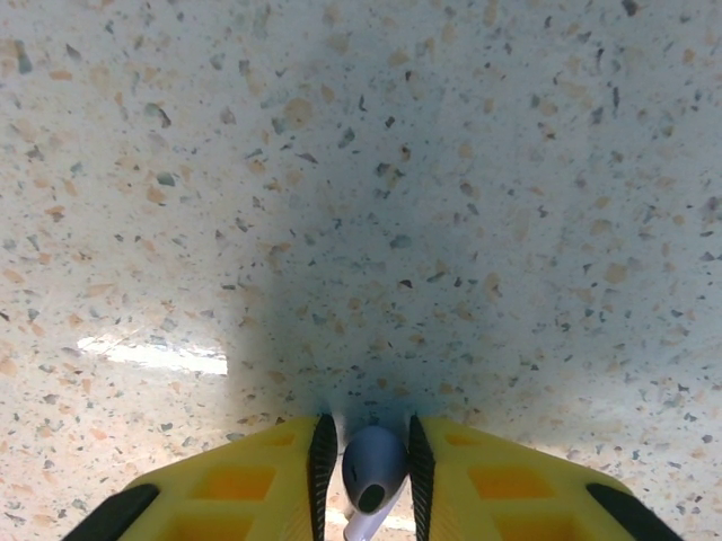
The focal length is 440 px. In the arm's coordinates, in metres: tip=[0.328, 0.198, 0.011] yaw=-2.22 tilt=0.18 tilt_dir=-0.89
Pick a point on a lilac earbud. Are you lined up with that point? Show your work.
Lilac earbud: pixel (376, 466)
Spot straight below the gripper: (369, 438)
Gap right in the image ≈ 0.001 m
Gap up in the image ≈ 0.002 m
Image right, in the arm's axes = (cos(yaw), sin(yaw)) = (cos(-2.22), sin(-2.22)) = (-0.605, -0.797)
Image up, in the arm's axes = (-sin(yaw), cos(yaw)) = (0.797, -0.605)
Move = gap right × image right + gap up × image up = 0.001 × (-0.605, -0.797) + 0.002 × (0.797, -0.605) = (0.001, -0.002) m
Target = tip + move = (0.328, 0.198) + (0.001, -0.002) = (0.329, 0.196) m
Distance to move = √(0.001² + (-0.002)²) = 0.002 m
Lined up (within 0.02 m)? 0.002 < 0.02, so yes
